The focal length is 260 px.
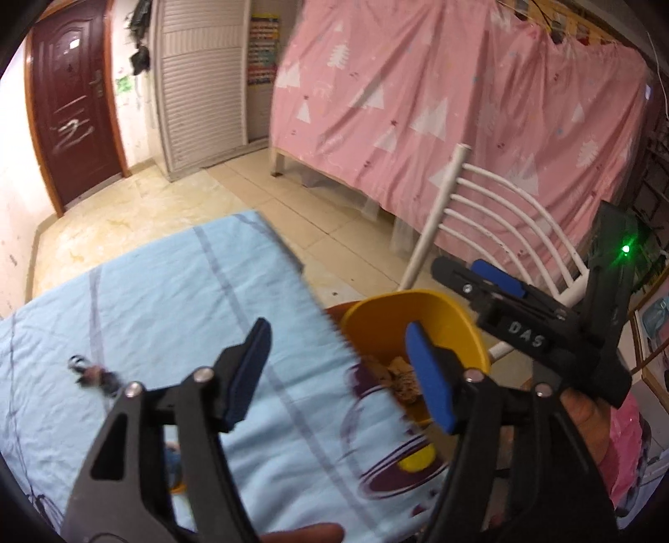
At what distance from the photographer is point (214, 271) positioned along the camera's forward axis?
0.841 feet

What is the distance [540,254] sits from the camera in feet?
2.943

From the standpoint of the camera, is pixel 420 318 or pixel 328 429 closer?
pixel 328 429

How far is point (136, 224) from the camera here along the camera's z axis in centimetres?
133.0

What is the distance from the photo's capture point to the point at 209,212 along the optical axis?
58.48 inches

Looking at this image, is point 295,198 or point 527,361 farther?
point 295,198

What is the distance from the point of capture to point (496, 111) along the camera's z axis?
2.774 feet

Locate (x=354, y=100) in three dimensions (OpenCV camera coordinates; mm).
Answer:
(88, -876, 1185)

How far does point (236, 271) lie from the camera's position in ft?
0.855

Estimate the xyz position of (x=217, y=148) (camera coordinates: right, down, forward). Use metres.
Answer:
(-1.035, -0.992, 1.873)

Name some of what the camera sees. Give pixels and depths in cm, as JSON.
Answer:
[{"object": "load", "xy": [397, 376], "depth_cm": 49.4}]

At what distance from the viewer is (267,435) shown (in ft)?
0.507

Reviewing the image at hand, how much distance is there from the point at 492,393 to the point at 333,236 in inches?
56.07

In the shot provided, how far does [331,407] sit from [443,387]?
133 millimetres

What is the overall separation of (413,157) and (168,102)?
5.616ft

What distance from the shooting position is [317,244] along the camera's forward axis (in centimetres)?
140.7

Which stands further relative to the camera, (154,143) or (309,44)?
(154,143)

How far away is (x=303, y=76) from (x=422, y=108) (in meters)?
0.775
